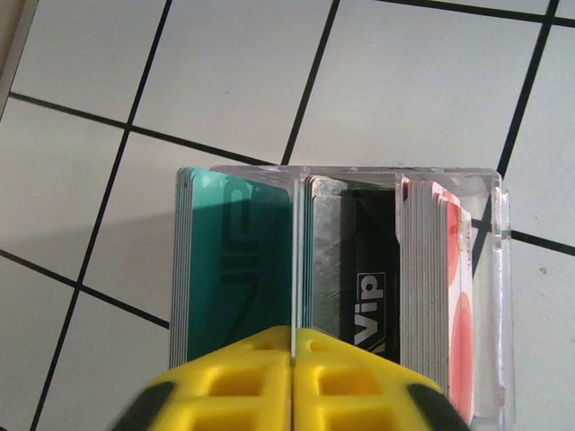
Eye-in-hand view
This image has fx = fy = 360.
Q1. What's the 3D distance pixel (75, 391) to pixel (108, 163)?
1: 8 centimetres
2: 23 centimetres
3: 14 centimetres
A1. 3

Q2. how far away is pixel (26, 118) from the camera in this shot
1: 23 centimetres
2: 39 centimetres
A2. 1

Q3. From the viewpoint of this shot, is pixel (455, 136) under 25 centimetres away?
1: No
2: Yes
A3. 2

